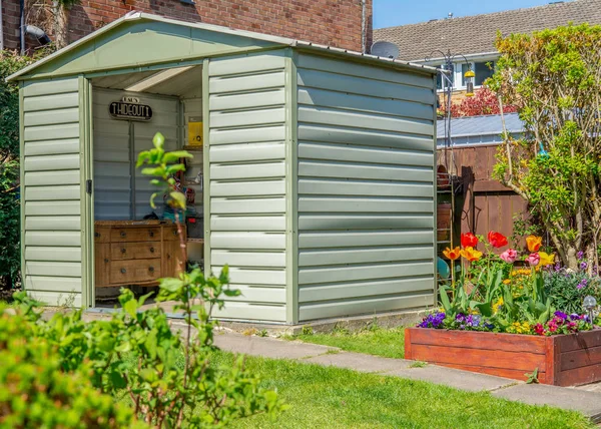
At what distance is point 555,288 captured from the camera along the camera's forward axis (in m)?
8.36

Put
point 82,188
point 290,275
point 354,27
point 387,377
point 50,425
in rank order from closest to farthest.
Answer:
point 50,425 → point 387,377 → point 290,275 → point 82,188 → point 354,27

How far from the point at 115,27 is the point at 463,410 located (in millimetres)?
6189

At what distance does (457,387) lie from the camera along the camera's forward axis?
246 inches

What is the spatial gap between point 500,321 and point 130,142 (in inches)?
254

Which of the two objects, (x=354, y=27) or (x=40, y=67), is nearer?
(x=40, y=67)

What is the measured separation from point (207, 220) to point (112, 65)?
2194 millimetres

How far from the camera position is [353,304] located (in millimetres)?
9359

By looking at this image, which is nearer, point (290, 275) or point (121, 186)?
point (290, 275)

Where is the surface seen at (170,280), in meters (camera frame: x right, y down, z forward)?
(-0.47, 0.24, 3.25)

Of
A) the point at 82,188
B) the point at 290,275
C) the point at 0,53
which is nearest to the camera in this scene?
the point at 290,275

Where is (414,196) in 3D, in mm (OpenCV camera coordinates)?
(1297, -200, 10203)

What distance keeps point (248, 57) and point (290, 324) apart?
2673mm

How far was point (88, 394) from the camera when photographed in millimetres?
2133

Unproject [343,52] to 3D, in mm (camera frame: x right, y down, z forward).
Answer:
(434, -1649, 9117)

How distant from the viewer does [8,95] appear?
11.9 metres

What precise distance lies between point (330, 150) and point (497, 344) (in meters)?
2.99

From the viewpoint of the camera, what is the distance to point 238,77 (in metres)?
8.99

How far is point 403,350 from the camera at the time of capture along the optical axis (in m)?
8.13

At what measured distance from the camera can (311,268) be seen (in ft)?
29.1

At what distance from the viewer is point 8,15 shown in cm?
1271

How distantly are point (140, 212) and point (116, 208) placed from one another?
1.43 ft

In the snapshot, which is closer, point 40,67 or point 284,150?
point 284,150
